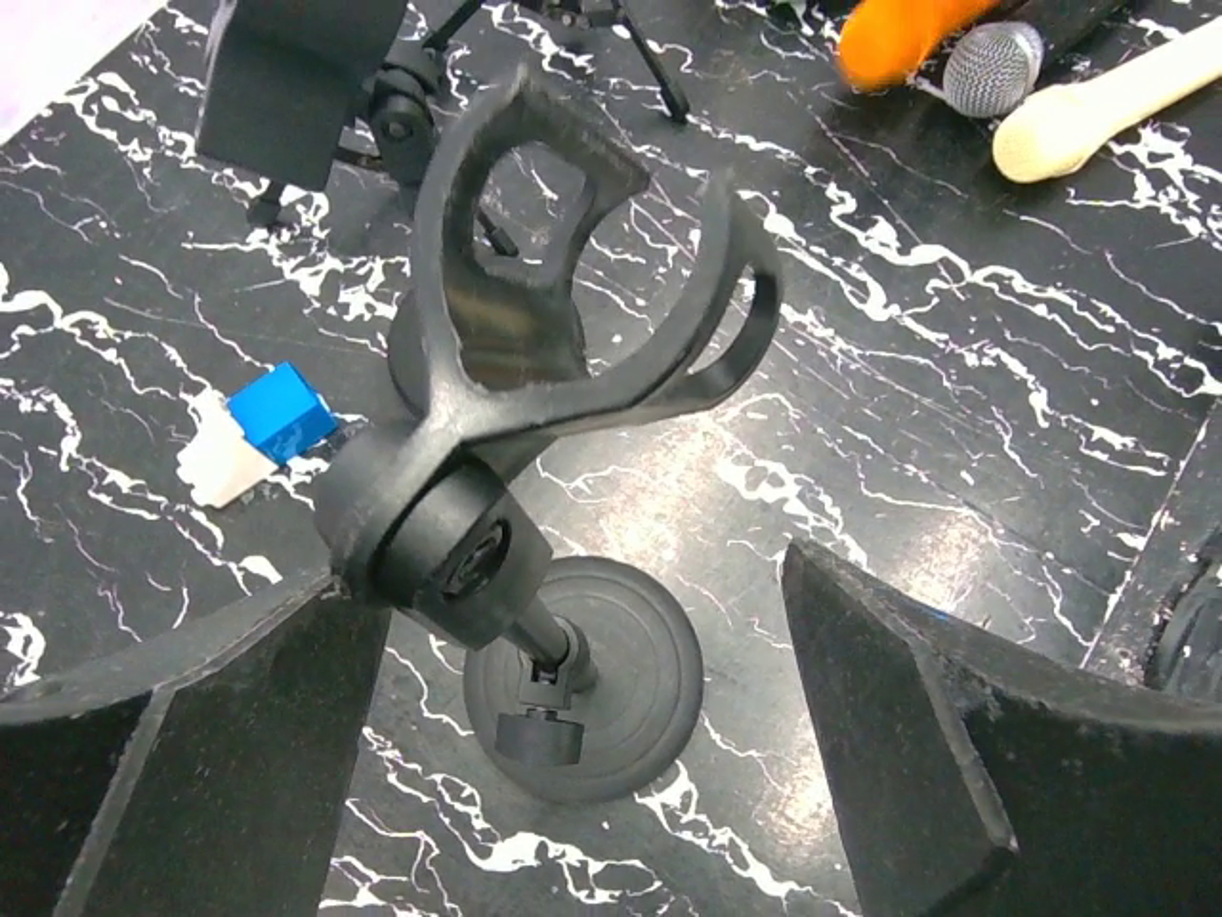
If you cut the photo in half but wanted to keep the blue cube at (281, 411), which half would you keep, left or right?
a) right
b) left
b)
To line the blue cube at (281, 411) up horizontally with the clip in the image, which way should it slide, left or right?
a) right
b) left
a)
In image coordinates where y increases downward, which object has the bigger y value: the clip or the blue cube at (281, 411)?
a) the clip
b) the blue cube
a)
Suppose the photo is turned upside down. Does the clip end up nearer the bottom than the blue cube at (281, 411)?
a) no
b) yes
a)
